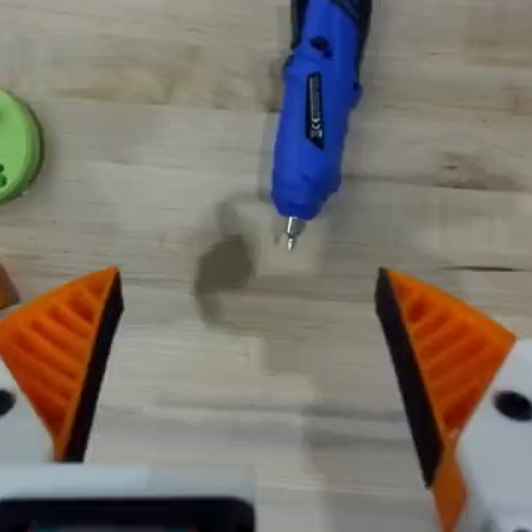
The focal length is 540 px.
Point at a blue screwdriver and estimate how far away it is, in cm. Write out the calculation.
Location: (331, 21)
Endpoints: (280, 119), (346, 127)
Size in the image = √((346 − 280)² + (127 − 119)²) = 66 px
Physical size ≈ 4.5 cm
Distance = focal length × physical size ÷ size in the image = 540 × 4.5 ÷ 66 = 36.8 cm
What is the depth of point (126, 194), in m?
0.410
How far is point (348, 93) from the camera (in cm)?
36.8
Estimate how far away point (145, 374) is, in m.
0.418
